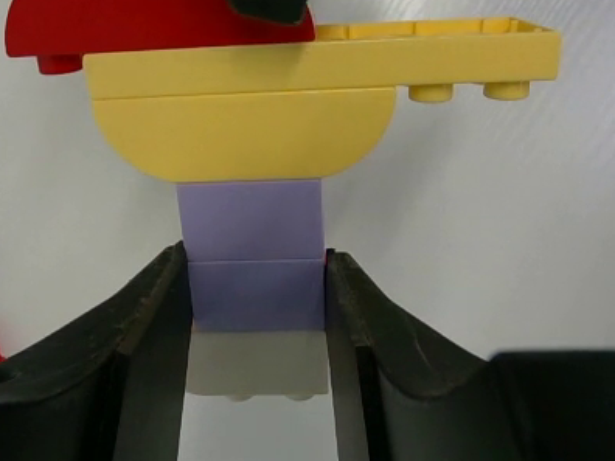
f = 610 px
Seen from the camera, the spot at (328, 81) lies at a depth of 11.9 centimetres.
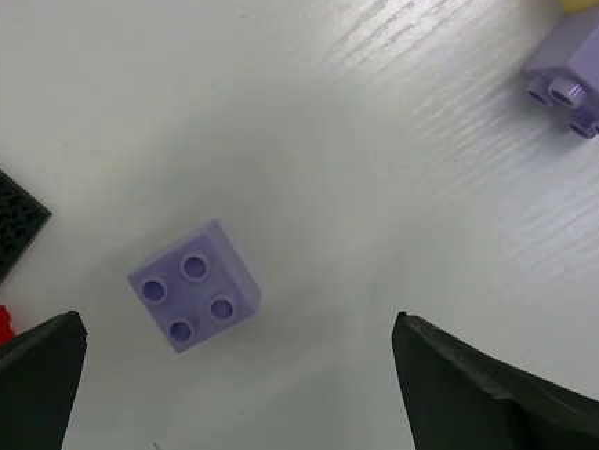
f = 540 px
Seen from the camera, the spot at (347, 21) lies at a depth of 16.9 centimetres.
